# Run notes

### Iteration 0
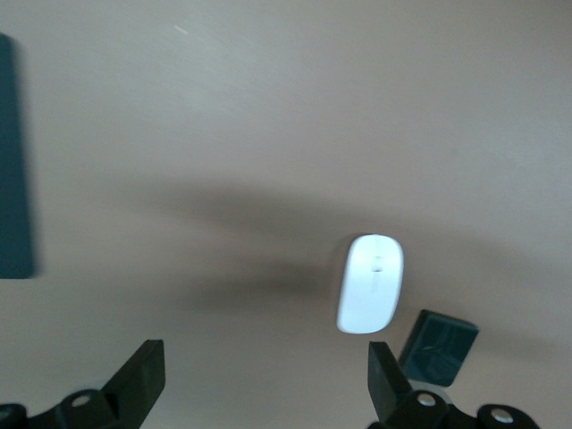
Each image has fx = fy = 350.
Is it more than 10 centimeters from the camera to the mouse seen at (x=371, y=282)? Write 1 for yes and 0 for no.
1

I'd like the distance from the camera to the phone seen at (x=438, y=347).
39.9 centimeters.

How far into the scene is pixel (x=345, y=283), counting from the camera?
35.6 centimeters.


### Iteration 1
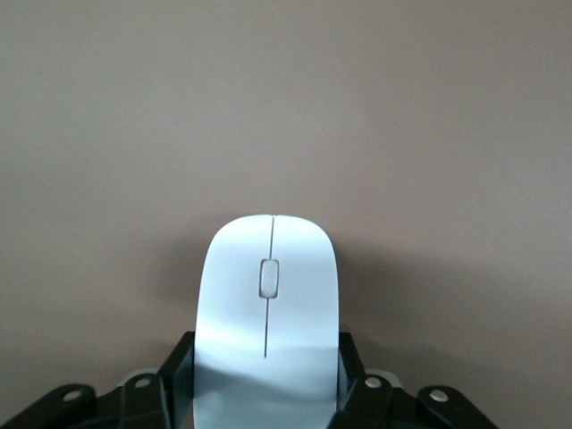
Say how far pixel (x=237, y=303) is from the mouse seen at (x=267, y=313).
1.2 centimeters.

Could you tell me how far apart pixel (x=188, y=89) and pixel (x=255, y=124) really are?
3.7 centimeters.

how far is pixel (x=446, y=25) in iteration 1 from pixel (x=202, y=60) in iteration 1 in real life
12.2 centimeters.

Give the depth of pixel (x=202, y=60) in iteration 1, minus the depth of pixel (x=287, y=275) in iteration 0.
-19.1 centimeters.


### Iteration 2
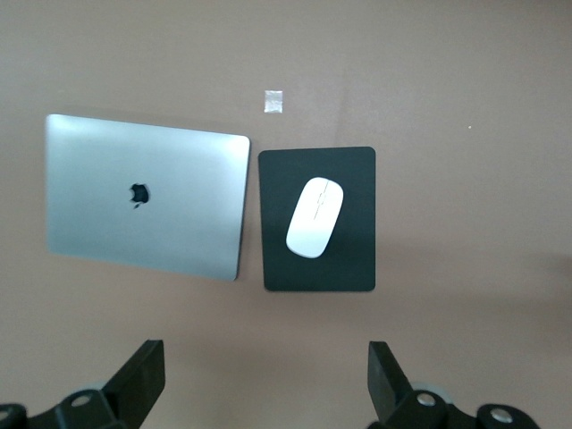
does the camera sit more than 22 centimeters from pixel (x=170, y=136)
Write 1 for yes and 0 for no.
1

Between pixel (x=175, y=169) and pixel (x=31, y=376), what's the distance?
44.5 centimeters.

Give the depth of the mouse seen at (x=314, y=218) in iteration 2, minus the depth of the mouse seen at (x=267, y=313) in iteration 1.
35.3 centimeters.

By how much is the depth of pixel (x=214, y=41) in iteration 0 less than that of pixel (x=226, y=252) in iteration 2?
21.1 centimeters.

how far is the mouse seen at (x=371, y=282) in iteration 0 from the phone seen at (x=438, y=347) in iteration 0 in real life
13.2 centimeters.

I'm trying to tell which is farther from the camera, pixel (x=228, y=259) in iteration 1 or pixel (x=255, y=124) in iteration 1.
Pixel (x=255, y=124) in iteration 1.

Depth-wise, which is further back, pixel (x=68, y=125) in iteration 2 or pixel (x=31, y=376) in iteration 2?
Pixel (x=31, y=376) in iteration 2.

